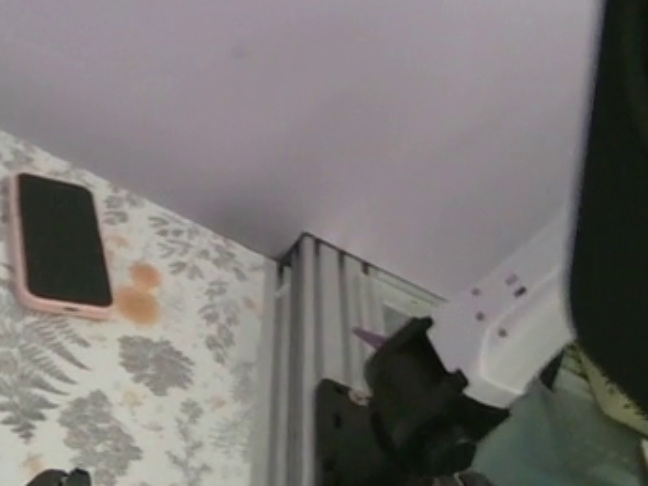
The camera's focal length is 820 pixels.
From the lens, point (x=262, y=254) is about 87.0 centimetres away.
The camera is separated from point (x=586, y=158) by 16.3 centimetres.
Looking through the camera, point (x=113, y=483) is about 50.6 centimetres away.
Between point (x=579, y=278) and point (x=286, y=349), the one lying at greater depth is point (x=286, y=349).
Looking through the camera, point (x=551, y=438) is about 82.5 centimetres away.
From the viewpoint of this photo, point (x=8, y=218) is 63.1 centimetres away.
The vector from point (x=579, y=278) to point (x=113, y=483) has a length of 40.8 centimetres.
